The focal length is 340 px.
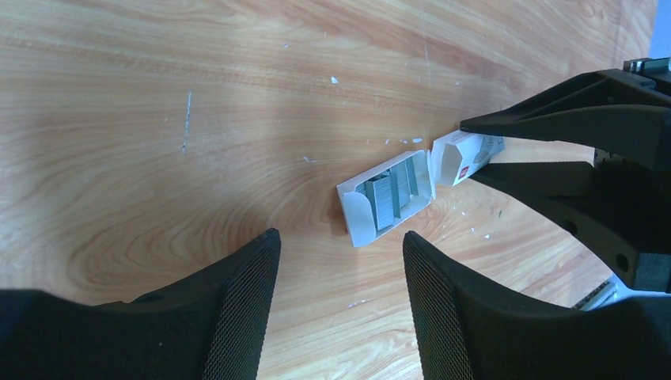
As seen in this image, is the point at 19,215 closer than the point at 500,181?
Yes

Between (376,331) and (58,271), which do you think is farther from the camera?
(376,331)

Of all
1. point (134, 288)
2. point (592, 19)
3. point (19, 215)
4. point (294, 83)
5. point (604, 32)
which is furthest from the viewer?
point (604, 32)

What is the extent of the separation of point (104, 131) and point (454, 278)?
0.377 feet

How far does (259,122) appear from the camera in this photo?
5.55 inches

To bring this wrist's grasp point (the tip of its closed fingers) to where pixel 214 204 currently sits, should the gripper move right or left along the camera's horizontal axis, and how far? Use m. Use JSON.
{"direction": "left", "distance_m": 0.049}

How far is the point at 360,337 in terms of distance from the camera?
199 millimetres

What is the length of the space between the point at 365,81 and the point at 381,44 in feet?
0.074

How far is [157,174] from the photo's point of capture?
0.119 m

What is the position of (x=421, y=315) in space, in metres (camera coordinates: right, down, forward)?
(0.026, 0.040, 0.112)

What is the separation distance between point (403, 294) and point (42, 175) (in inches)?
7.44

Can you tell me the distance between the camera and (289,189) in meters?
0.154

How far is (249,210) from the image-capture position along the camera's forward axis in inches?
5.65

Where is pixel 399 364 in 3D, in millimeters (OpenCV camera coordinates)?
(39, 115, 228)

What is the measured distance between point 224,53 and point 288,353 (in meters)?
0.138

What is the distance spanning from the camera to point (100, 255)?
11.2cm

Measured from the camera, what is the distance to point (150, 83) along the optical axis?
11.4cm

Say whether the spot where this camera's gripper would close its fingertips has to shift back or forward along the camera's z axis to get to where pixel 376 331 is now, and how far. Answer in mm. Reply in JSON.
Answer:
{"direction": "forward", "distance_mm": 58}

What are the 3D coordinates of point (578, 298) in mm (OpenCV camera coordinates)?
(344, 152, 490)

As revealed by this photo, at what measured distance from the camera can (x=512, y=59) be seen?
268 millimetres

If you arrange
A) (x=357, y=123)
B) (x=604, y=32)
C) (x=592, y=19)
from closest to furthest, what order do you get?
(x=357, y=123) < (x=592, y=19) < (x=604, y=32)

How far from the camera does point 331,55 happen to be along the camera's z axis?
6.25 inches

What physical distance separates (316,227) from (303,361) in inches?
2.74

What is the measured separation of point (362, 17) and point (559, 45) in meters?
0.257

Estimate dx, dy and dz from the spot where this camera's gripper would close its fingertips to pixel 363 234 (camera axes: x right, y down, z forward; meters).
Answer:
(0.011, 0.001, 0.016)

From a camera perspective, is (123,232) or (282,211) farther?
(282,211)

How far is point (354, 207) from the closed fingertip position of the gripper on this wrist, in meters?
0.018
